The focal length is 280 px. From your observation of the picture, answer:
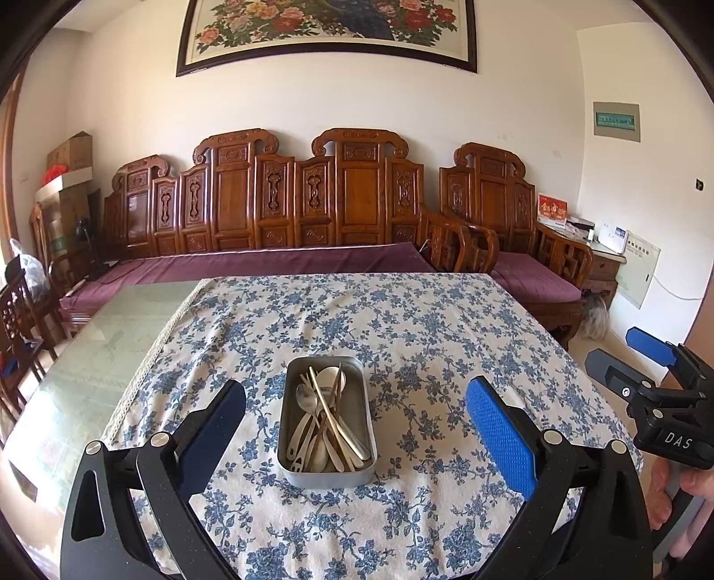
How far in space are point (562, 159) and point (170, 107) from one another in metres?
2.66

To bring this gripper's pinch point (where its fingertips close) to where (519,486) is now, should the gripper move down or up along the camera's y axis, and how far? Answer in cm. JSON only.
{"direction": "down", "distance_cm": 2.3}

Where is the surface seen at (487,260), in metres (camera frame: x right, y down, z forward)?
(0.514, -0.168, 0.981)

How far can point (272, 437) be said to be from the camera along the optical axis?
36.2 cm

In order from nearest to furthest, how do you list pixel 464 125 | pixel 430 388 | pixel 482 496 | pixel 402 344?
1. pixel 482 496
2. pixel 430 388
3. pixel 402 344
4. pixel 464 125

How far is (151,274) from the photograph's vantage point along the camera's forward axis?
1111 mm

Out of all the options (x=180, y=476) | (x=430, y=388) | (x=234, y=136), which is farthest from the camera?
(x=234, y=136)

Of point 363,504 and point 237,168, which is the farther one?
point 237,168

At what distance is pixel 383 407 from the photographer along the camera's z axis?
424 millimetres

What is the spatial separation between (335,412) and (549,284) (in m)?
1.20

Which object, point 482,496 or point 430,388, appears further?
point 430,388

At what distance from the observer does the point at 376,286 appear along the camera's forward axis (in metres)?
0.79

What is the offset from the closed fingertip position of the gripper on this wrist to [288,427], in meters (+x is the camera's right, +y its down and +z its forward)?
(-0.098, 0.143, 0.228)

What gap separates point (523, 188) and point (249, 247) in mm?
1712

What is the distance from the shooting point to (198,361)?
1.567 ft

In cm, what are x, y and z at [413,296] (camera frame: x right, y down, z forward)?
(15.7, -2.0, 75.1)

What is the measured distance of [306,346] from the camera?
0.55m

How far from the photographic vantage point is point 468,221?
145.9 centimetres

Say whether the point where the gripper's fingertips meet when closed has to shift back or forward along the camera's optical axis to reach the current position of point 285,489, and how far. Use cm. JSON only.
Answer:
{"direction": "forward", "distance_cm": 15.7}

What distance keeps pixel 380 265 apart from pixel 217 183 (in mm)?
1017

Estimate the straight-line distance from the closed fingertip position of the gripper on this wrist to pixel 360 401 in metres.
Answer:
0.33

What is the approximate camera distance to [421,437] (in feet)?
1.21

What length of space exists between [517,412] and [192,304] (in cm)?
78.8

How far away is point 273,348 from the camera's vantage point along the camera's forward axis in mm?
541

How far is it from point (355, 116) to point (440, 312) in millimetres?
1213

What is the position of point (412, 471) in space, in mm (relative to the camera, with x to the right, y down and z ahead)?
(76, 231, 321)

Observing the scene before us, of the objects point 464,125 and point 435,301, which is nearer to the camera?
point 435,301
